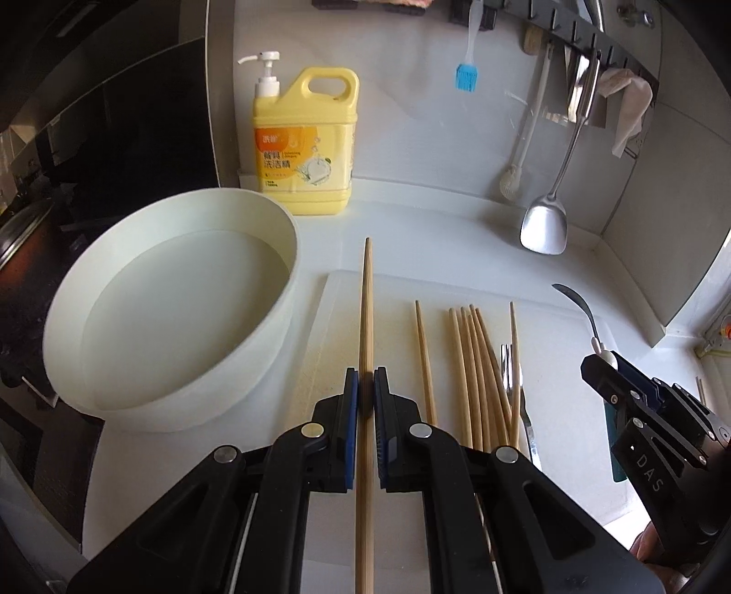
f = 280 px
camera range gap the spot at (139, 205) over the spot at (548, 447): 0.18 m
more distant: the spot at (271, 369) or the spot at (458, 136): the spot at (458, 136)
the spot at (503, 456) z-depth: 0.06 m
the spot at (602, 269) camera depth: 0.41 m
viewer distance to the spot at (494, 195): 0.42 m
